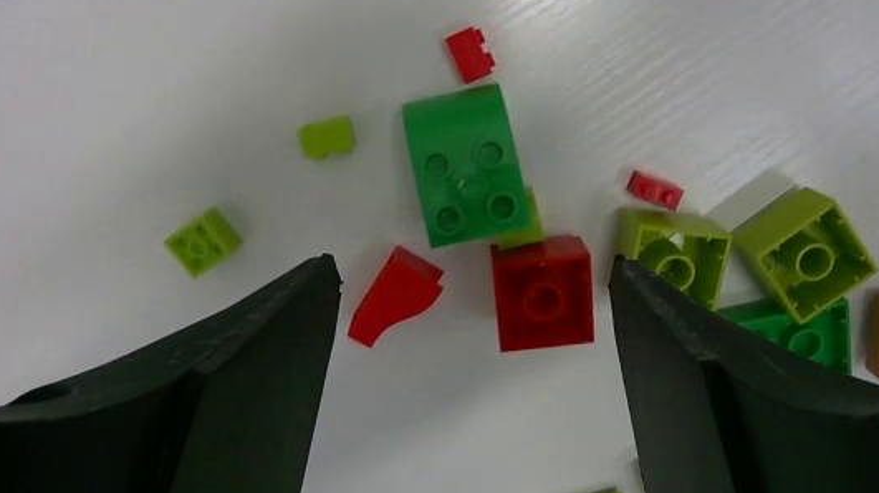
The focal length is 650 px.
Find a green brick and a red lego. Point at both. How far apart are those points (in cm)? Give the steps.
Green brick: at (459, 139), depth ~ 19.5 cm
Red lego: at (545, 298), depth ~ 21.4 cm
Difference across the image ~ 5.8 cm
Depth difference = 21.4 - 19.5 = 1.9 cm
Distance = sqrt(difference across the image**2 + depth difference**2) = sqrt(5.8**2 + 1.9**2) = 6.1 cm
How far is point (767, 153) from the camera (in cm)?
22.5
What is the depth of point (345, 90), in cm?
21.0
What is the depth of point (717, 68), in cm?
21.6
